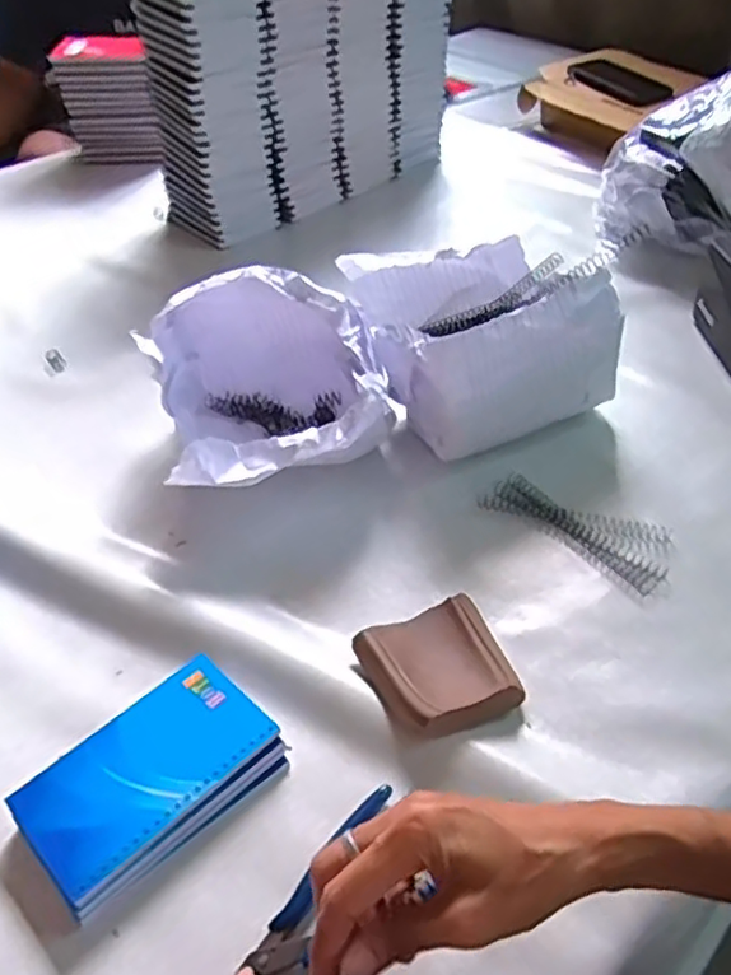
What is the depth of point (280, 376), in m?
0.569
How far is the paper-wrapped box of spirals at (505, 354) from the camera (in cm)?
69.0
